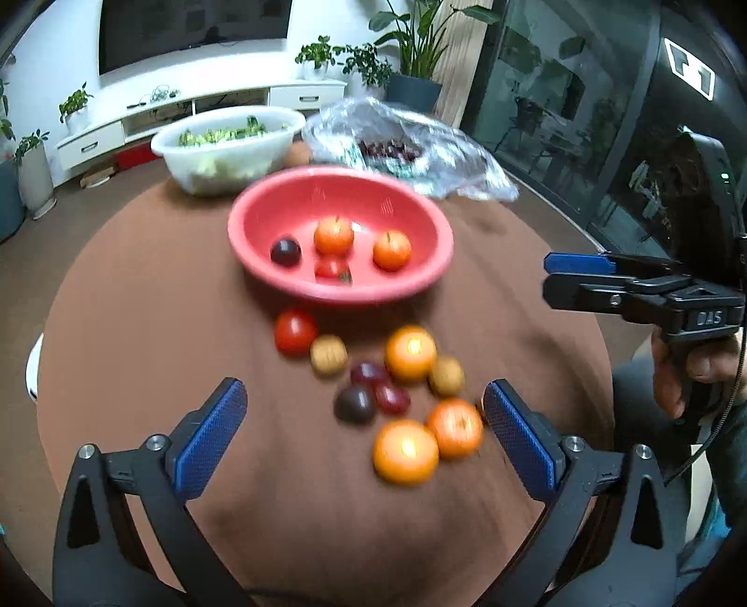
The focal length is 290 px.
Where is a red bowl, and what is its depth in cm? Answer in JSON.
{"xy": [285, 210], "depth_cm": 28.3}
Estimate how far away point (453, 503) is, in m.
0.15
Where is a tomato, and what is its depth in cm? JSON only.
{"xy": [332, 269], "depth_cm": 23.2}
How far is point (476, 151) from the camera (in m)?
0.36
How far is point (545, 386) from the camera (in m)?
0.22
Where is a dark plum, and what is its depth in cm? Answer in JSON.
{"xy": [285, 251], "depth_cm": 25.2}
